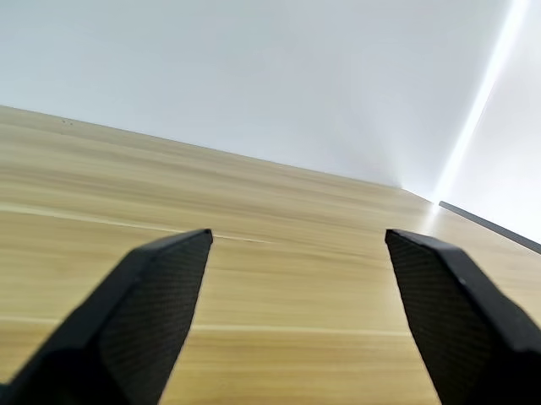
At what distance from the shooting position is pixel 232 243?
27.9cm

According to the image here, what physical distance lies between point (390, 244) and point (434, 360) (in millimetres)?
39

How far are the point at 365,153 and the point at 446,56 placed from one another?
306 mm

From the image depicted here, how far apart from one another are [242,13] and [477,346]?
68.1cm

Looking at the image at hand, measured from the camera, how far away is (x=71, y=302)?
0.172 m

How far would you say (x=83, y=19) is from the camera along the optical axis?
20.00 inches

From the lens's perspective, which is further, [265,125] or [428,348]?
[265,125]

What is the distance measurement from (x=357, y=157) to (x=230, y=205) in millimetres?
484

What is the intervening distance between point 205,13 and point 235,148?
11.02 inches

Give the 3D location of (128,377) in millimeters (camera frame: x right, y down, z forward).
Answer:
(-32, 36, 57)

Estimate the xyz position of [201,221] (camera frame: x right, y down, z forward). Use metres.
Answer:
(-0.087, 0.005, 0.308)

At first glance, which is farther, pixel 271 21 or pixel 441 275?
pixel 271 21

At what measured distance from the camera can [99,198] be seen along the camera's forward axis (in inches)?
11.81

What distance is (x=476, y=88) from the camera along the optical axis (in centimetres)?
70.2

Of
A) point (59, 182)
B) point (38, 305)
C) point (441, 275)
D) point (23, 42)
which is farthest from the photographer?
point (23, 42)

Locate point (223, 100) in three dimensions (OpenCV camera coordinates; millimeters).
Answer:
(-120, -276, 609)

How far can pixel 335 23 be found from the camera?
577mm

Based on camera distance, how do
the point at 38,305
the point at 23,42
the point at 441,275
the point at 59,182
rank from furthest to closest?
the point at 23,42, the point at 59,182, the point at 38,305, the point at 441,275

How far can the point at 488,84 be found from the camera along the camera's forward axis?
0.707 m

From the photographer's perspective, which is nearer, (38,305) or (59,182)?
(38,305)

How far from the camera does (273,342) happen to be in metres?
0.174

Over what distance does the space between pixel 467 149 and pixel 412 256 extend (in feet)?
2.910

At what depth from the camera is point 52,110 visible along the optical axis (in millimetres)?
570
